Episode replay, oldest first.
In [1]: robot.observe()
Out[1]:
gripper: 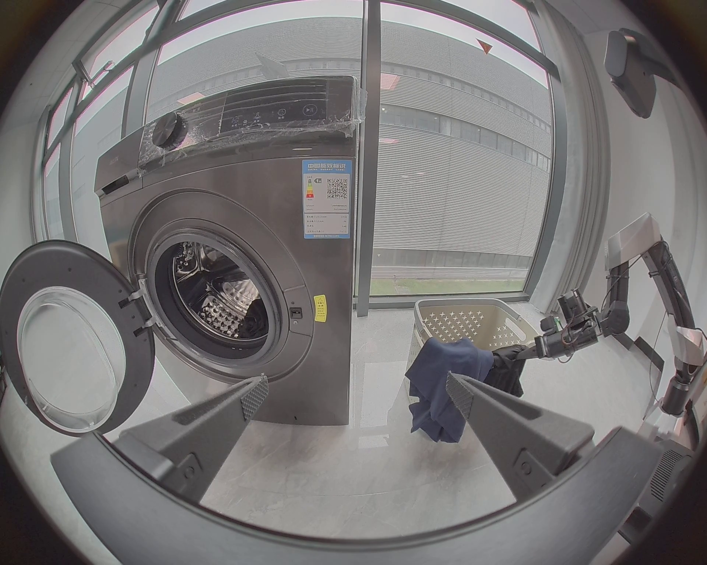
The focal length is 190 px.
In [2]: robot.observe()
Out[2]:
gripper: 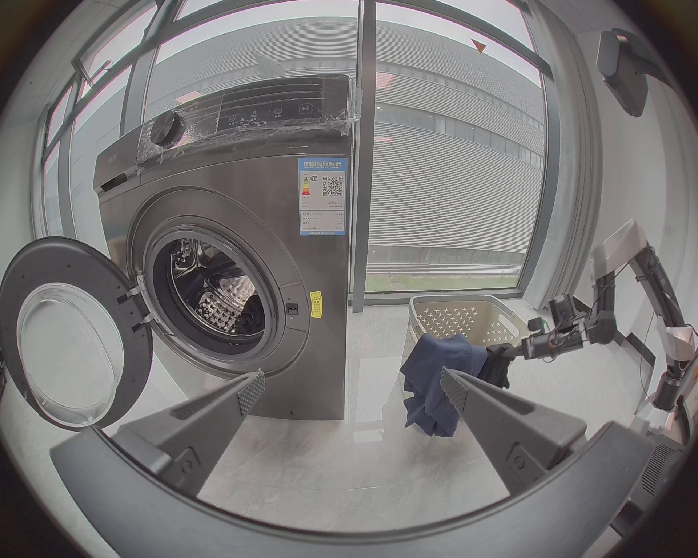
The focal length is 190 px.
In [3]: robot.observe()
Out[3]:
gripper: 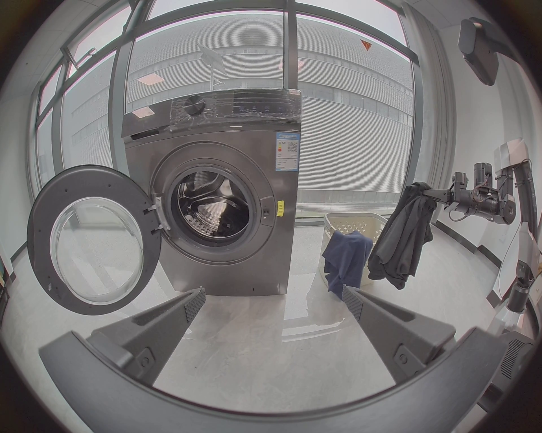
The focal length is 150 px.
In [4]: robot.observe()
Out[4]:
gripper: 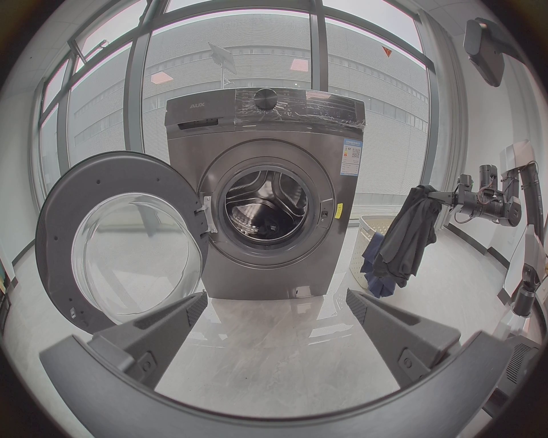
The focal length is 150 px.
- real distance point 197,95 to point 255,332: 842 mm
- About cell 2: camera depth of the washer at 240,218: 255 mm
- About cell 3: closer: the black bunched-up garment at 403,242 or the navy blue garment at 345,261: the black bunched-up garment
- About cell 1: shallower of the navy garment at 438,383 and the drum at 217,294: the navy garment
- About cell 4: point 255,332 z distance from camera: 517 mm
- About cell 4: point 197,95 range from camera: 298 mm
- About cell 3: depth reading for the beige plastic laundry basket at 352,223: 782 mm
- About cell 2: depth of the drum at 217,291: 620 mm
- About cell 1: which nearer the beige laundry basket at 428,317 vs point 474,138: the beige laundry basket at 428,317
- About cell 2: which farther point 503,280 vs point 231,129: point 503,280
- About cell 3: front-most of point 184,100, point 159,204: point 184,100
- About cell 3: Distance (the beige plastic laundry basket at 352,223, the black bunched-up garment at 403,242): 494 mm
